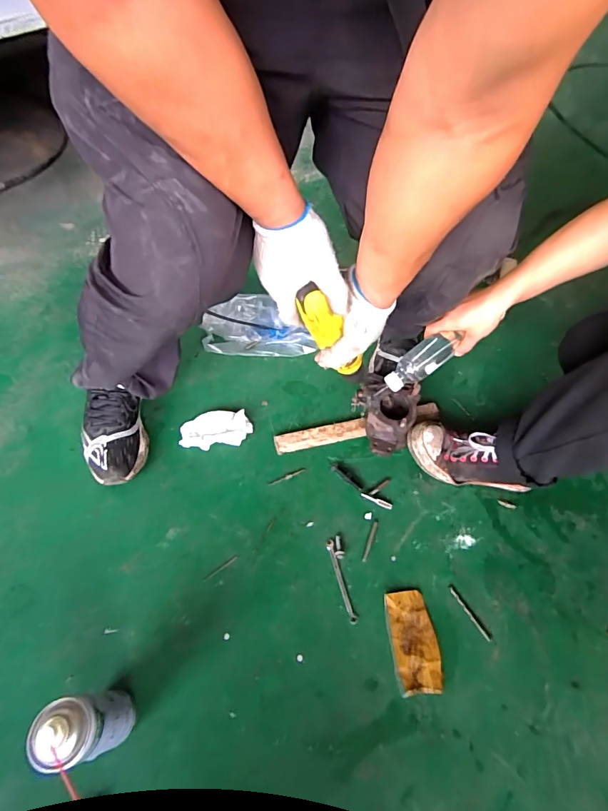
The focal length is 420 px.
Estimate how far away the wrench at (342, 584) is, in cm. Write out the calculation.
Edge pixels: (331, 538), (352, 623)
True span across the line of sight ≈ 14.4 cm
Apparent span = √((352 - 331)² + (623 - 538)²) = 88 px
Distance from the camera = focal length × true span / apparent span = 420 × 14.4 / 88 = 68.7 cm
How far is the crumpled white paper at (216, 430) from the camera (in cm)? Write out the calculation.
Edge pixels: (179, 440), (253, 430)
True span across the line of sight ≈ 14.7 cm
Apparent span = √((253 - 179)² + (440 - 430)²) = 75 px
Distance from the camera = focal length × true span / apparent span = 420 × 14.7 / 75 = 82.3 cm
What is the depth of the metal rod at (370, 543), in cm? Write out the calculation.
Edge pixels: (376, 519), (363, 562)
True span across the line of sight ≈ 7.6 cm
Apparent span = √((376 - 363)² + (562 - 519)²) = 45 px
Distance from the camera = focal length × true span / apparent span = 420 × 7.6 / 45 = 70.9 cm
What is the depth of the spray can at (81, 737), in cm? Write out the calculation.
Edge pixels: (25, 750), (134, 706)
True span across the line of sight ≈ 14.1 cm
Apparent span = √((134 - 25)² + (750 - 706)²) = 118 px
Distance from the camera = focal length × true span / apparent span = 420 × 14.1 / 118 = 50.2 cm
